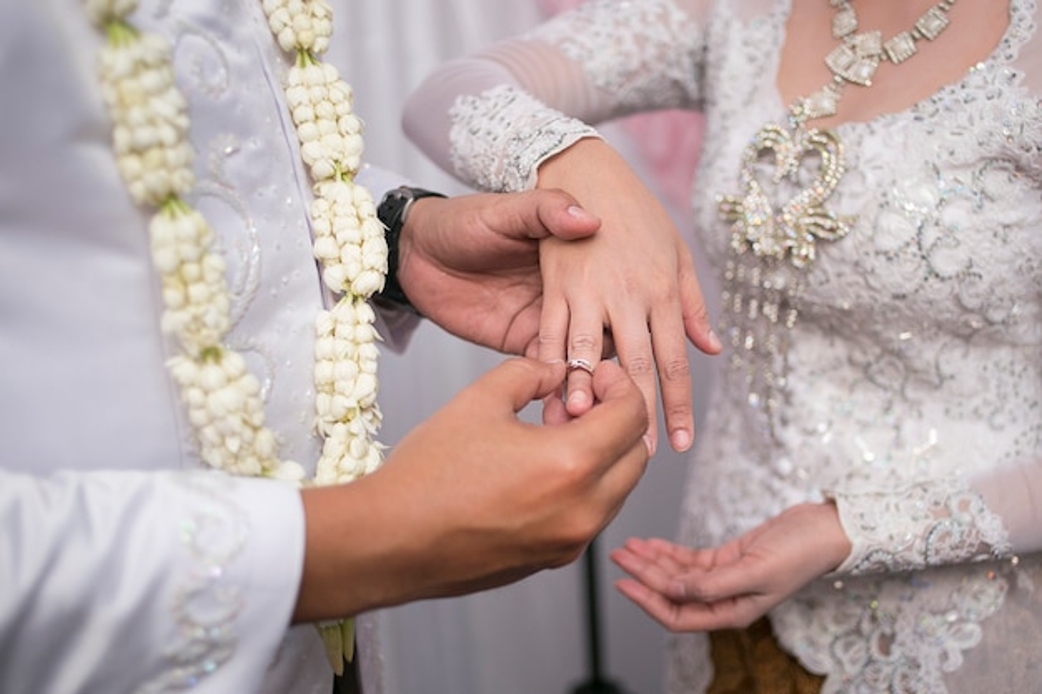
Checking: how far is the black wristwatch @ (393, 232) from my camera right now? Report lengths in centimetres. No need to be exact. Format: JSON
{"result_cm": 61}
